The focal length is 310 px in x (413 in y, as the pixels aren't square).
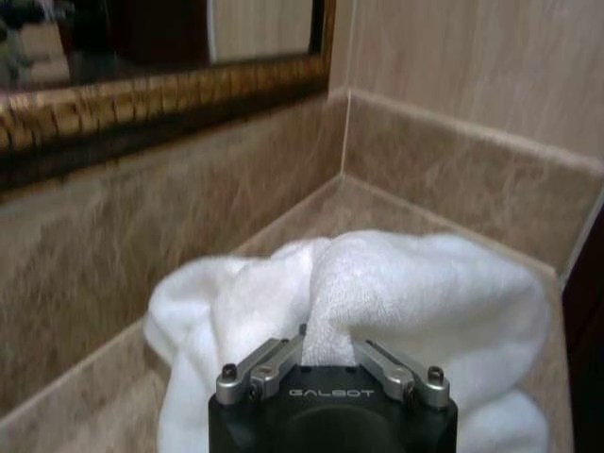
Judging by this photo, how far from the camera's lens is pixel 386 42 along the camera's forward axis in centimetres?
49.6

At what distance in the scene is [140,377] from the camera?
0.868 feet

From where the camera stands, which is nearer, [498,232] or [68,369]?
[68,369]

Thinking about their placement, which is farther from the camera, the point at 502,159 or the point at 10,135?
the point at 502,159

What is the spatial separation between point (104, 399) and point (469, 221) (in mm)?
496

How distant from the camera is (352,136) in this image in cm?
55.9

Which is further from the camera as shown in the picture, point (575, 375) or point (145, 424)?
point (575, 375)

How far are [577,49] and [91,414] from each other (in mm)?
585

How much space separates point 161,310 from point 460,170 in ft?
1.428

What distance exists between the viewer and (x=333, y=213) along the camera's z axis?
0.496 metres

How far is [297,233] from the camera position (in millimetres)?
445

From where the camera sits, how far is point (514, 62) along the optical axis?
41.1 cm

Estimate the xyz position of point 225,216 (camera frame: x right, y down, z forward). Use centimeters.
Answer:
(-9.7, -1.2, 36.5)

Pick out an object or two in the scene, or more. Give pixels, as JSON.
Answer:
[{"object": "towel", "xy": [426, 284]}]

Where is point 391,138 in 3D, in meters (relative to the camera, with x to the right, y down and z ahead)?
(0.143, -0.116, 0.520)

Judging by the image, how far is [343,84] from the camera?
53.9cm

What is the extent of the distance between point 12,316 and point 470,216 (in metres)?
0.538

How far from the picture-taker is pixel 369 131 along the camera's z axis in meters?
0.538
